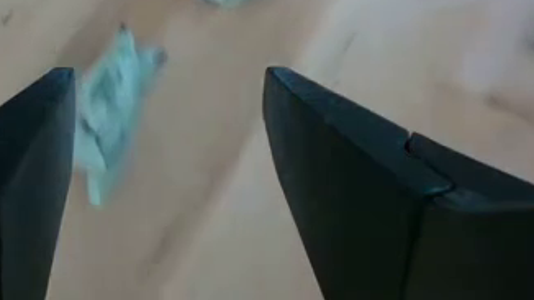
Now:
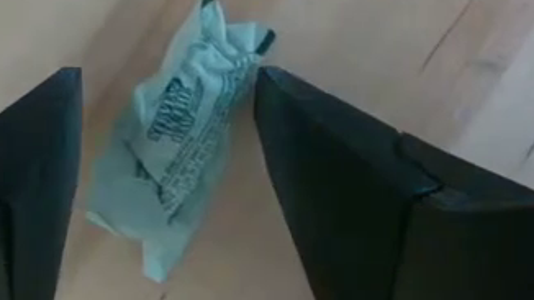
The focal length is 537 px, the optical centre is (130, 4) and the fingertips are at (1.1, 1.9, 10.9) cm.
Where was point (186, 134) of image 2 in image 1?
[115, 104]
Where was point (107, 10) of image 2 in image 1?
[64, 46]
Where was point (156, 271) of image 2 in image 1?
[96, 197]
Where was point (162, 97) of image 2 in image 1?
[99, 85]
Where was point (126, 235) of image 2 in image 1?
[78, 167]
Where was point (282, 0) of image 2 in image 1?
[169, 32]
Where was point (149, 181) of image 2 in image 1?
[91, 132]
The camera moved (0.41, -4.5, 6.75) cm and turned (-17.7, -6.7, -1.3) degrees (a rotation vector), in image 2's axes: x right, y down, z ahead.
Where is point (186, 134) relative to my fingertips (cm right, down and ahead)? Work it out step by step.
Match in image 1: (115, 104)
Lens distortion: small
With the camera's turn undone = (115, 104) rotated by (17.7, 6.7, 1.3) degrees = (178, -63)
Parallax in y = -63 - 134 = -197 px
Pixels from centre = -63 - 4 = -67 px
Depth = (focal length * move down - pixels from centre * move ahead) / parallax = (537 * (-4.5) - (-67) * 6.75) / (-197) = (-2416.5 - (-452.25)) / (-197) = -1964.25 / (-197) = 10.0 cm
Right of the camera = (x - centre x) * depth / focal length = (186 - 130) * 10.0 / 537 = 1.0 cm
Down from the camera = (y - centre y) * depth / focal length = (134 - 4) * 10.0 / 537 = 2.4 cm
From the fingertips = (right, down, depth) - fingertips = (1.0, 2.4, 10.0) - (1.1, 1.9, 10.9) = (-0.1, 0.5, -0.9) cm
Is that point where the fingertips would close? yes
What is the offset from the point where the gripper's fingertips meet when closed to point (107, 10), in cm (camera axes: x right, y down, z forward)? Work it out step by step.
Match in image 1: (64, 46)
Lens distortion: small
With the camera's turn undone = (64, 46) rotated by (17.7, 6.7, 1.3) degrees = (128, -123)
Parallax in y = -123 - 10 = -133 px
Pixels from centre = -123 - 4 = -127 px
Depth = (focal length * move down - pixels from centre * move ahead) / parallax = (537 * (-4.5) - (-127) * 6.75) / (-133) = (-2416.5 - (-857.25)) / (-133) = -1559.25 / (-133) = 11.7 cm
Right of the camera = (x - centre x) * depth / focal length = (107 - 130) * 11.7 / 537 = -0.5 cm
Down from the camera = (y - centre y) * depth / focal length = (10 - 4) * 11.7 / 537 = 0.1 cm
From the fingertips = (right, down, depth) - fingertips = (-0.5, 0.1, 11.7) - (1.1, 1.9, 10.9) = (-1.6, -1.8, 0.8) cm
Is that point where the fingertips would close? maybe
